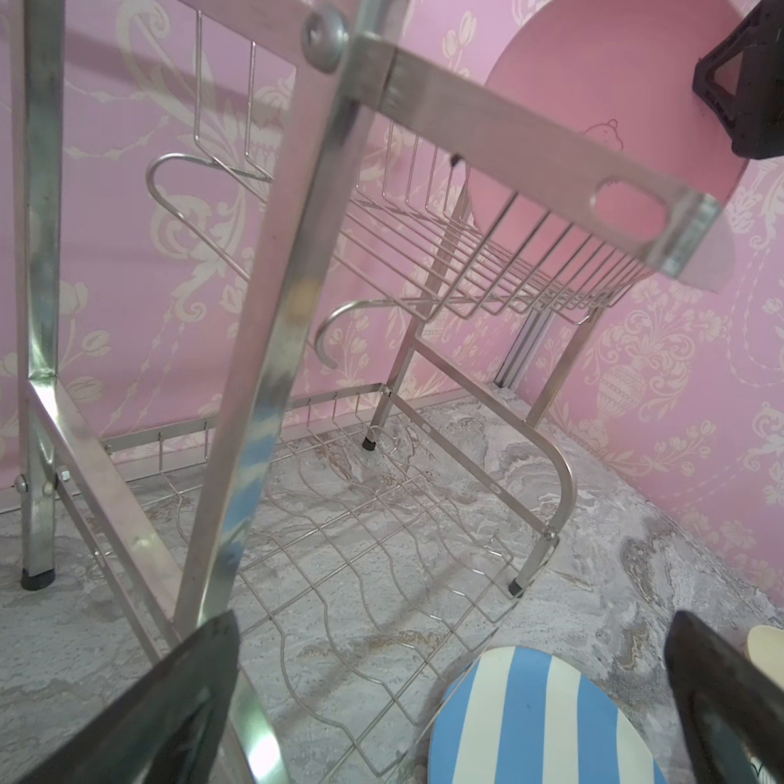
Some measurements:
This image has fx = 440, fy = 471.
[request] Someone directly in front of the camera, looking back at it, wants to face the striped plate at (528,725). Should they turn right or left?
[reply] Left.
[request] If this photo were placed immediately to the left of another photo, would the pink plate at (598,63) be closer to the join than to this photo's outer edge?
[reply] Yes.
[request] Should the camera swing right or left to bring the striped plate at (528,725) toward the centre of the view?
[reply] Right.
